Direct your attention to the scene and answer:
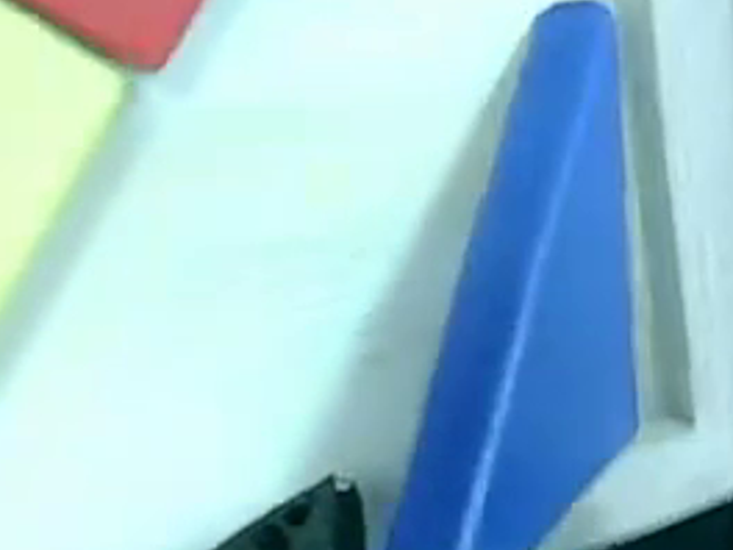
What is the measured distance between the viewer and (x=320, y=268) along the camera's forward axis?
0.134 m

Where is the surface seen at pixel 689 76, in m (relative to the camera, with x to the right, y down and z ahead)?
(0.036, -0.022, 0.141)

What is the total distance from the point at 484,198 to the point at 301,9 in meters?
0.026

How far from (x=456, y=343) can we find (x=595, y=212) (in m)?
0.021

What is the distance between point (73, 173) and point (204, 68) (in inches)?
0.63

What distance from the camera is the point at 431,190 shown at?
13.6 centimetres

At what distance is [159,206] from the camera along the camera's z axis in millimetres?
126

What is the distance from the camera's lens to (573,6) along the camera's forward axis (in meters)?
0.133

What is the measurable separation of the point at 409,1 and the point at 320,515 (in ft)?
0.173

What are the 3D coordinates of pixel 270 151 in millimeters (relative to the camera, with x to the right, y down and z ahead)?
(-10, -12, 129)

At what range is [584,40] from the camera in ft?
0.429

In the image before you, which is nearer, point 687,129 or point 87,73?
point 87,73

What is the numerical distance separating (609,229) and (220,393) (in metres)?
0.045

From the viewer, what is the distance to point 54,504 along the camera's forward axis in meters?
0.130

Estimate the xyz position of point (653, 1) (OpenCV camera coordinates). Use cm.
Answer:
(3.1, -3.0, 13.8)

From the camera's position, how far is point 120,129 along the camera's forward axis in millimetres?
123

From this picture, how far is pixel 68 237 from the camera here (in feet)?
0.406

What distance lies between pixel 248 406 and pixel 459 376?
23 mm

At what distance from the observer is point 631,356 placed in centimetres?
14.5
